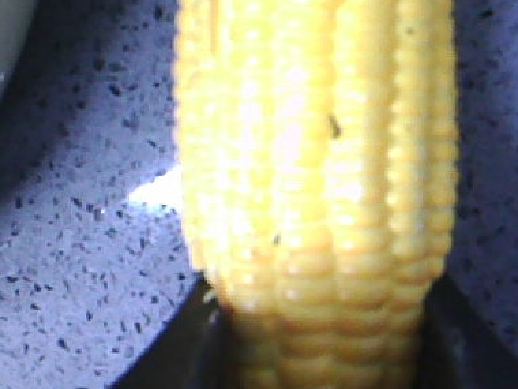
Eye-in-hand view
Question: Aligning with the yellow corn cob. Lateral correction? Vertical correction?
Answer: 0.000 m right; 0.040 m up

